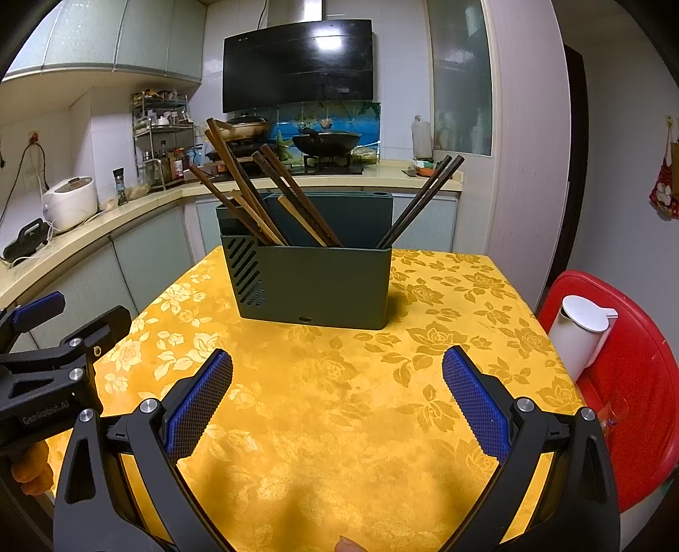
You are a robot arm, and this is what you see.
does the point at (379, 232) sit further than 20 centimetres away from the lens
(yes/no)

Yes.

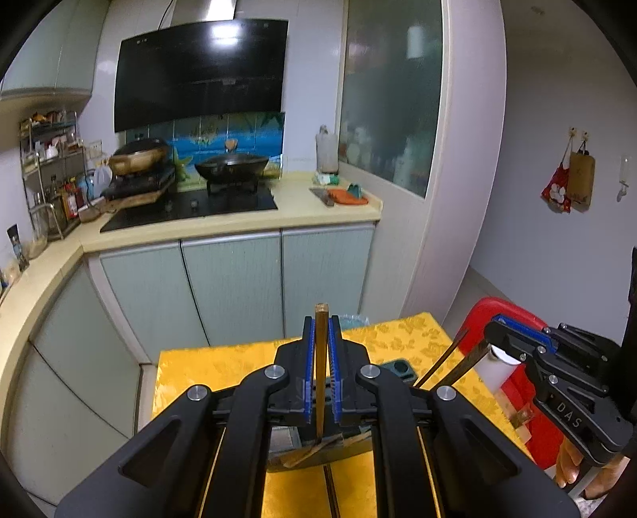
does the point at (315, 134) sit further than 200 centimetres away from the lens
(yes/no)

No.

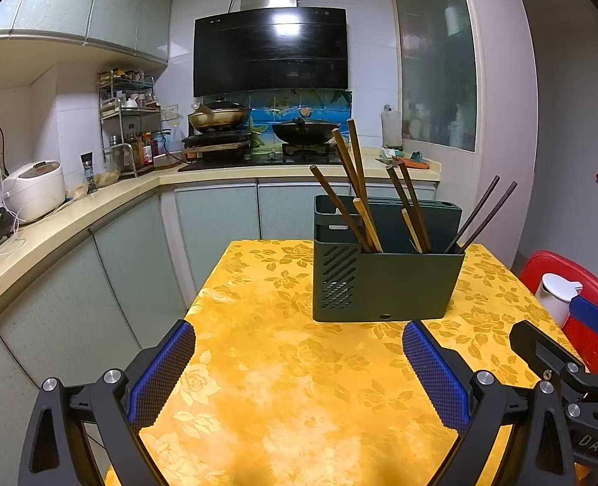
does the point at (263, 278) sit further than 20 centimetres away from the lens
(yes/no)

Yes.

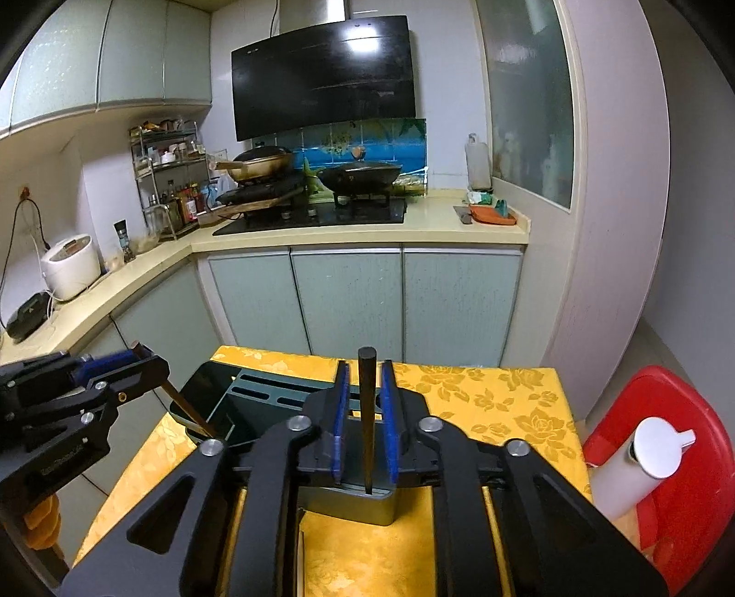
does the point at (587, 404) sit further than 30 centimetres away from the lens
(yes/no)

Yes.

